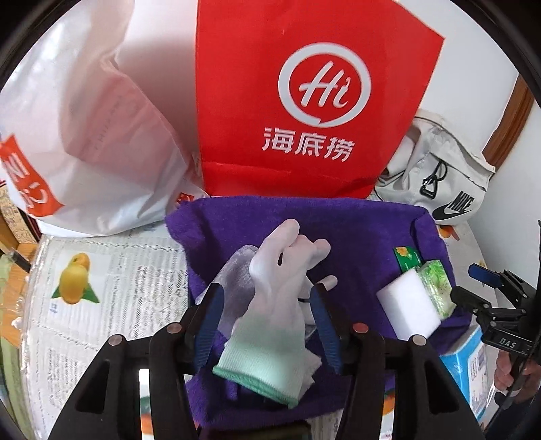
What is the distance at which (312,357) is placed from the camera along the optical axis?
0.156 metres

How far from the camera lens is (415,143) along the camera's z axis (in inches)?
8.49

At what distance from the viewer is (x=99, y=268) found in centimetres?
17.3

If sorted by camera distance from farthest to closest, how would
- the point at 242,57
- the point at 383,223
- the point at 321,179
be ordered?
the point at 383,223, the point at 321,179, the point at 242,57

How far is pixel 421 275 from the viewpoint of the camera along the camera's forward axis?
0.662 feet

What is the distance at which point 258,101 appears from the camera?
0.505ft

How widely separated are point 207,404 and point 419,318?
21.3 cm

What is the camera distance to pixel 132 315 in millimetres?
159

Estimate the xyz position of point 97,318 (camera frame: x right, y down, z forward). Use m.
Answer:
(-0.173, 0.085, 0.145)

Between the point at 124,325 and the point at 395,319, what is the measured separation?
0.276 metres

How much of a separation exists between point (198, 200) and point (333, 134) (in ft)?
0.495

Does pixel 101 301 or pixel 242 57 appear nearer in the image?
pixel 242 57

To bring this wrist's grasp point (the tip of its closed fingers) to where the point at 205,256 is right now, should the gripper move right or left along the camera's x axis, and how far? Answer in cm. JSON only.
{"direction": "left", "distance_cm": 5.3}

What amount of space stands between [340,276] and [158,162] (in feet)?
0.731

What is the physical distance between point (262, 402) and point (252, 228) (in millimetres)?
167

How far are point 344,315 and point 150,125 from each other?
0.204 meters

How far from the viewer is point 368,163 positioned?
21.3 centimetres

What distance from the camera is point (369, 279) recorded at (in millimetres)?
219

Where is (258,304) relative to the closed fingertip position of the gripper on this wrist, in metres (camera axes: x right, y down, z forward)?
(-0.006, 0.015, 0.015)

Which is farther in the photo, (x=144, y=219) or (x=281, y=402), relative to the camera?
(x=144, y=219)

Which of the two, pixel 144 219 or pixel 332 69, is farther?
pixel 144 219

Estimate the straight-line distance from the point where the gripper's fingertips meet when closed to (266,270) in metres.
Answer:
0.022

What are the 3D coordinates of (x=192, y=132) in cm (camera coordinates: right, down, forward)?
(-8.6, -11.8, 20.7)

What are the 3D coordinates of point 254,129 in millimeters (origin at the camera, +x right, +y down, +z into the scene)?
(-12, -100, 179)

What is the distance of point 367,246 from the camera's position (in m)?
0.242

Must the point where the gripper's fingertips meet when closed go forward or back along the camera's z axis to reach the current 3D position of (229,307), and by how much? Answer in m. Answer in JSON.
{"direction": "forward", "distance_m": 0.029}

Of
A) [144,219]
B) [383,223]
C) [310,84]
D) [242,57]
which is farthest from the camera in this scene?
[383,223]
